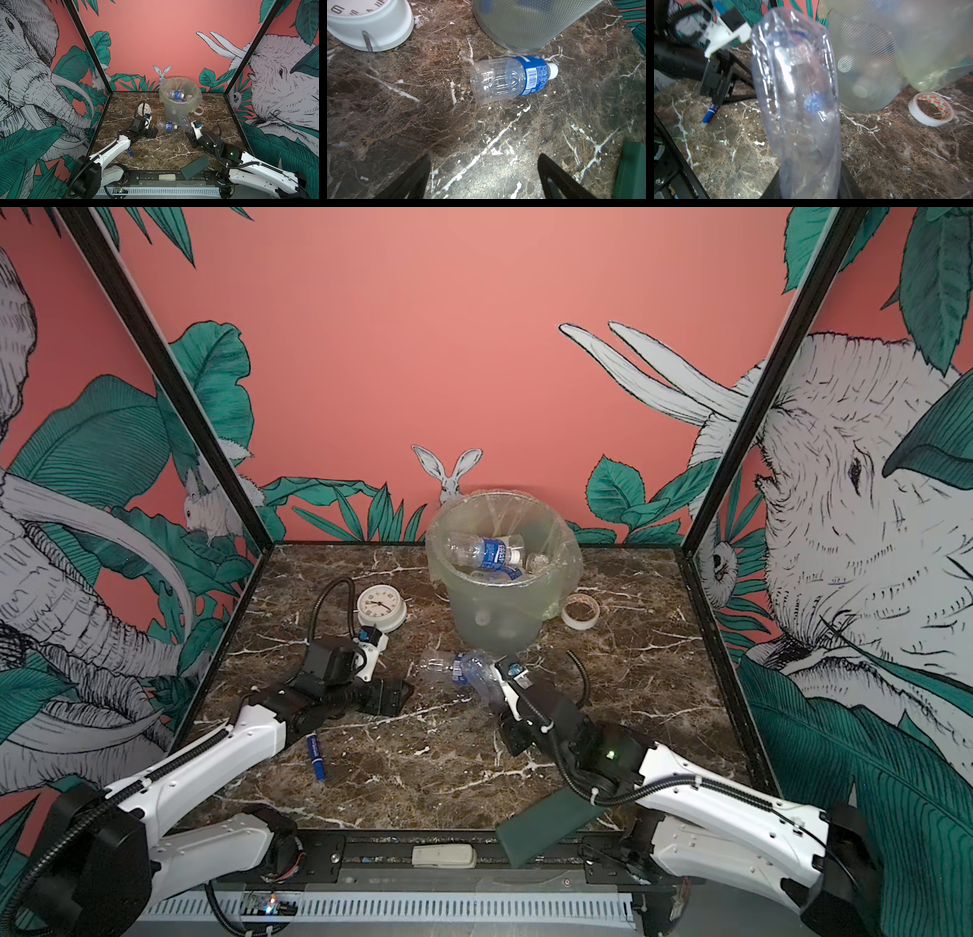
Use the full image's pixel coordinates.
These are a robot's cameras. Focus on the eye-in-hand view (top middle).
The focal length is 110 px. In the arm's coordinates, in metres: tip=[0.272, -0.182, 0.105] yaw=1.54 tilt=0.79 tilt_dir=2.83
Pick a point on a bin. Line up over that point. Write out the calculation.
Bin: at (526, 22)
Spot straight below the gripper: (466, 146)
Gap right in the picture ≈ 0.077 m
Gap up in the picture ≈ 0.175 m
Picture right, in the arm's axes = (cos(yaw), sin(yaw)) = (cos(1.54), sin(1.54)) = (0.031, 1.000)
Picture up, in the arm's axes = (-sin(yaw), cos(yaw)) = (-1.000, 0.031)
Move = gap right * picture right + gap up * picture up = 0.077 * (0.031, 1.000) + 0.175 * (-1.000, 0.031) = (-0.173, 0.082) m
Goal = tip + move = (0.272, -0.182) + (-0.173, 0.082) = (0.099, -0.100) m
Length of the move = sqrt((-0.173)^2 + 0.082^2) = 0.191 m
Already lined up (within 0.02 m)? 0.191 >= 0.02, so no
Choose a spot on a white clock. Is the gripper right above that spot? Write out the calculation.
White clock: at (370, 25)
Spot straight below the gripper: (466, 146)
Gap right in the picture ≈ -0.135 m
Gap up in the picture ≈ 0.144 m
Picture right, in the arm's axes = (cos(yaw), sin(yaw)) = (cos(1.54), sin(1.54)) = (0.031, 1.000)
Picture up, in the arm's axes = (-sin(yaw), cos(yaw)) = (-1.000, 0.031)
Move = gap right * picture right + gap up * picture up = -0.135 * (0.031, 1.000) + 0.144 * (-1.000, 0.031) = (-0.148, -0.131) m
Goal = tip + move = (0.272, -0.182) + (-0.148, -0.131) = (0.124, -0.313) m
Length of the move = sqrt((-0.148)^2 + (-0.131)^2) = 0.198 m
Lined up (within 0.02 m)? 0.198 >= 0.02, so no
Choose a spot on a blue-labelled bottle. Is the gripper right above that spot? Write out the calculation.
Blue-labelled bottle: at (511, 77)
Spot straight below the gripper: (466, 146)
Gap right in the picture ≈ 0.053 m
Gap up in the picture ≈ 0.091 m
Picture right, in the arm's axes = (cos(yaw), sin(yaw)) = (cos(1.54), sin(1.54)) = (0.031, 1.000)
Picture up, in the arm's axes = (-sin(yaw), cos(yaw)) = (-1.000, 0.031)
Move = gap right * picture right + gap up * picture up = 0.053 * (0.031, 1.000) + 0.091 * (-1.000, 0.031) = (-0.089, 0.056) m
Goal = tip + move = (0.272, -0.182) + (-0.089, 0.056) = (0.183, -0.126) m
Length of the move = sqrt((-0.089)^2 + 0.056^2) = 0.105 m
Lined up (within 0.02 m)? 0.105 >= 0.02, so no
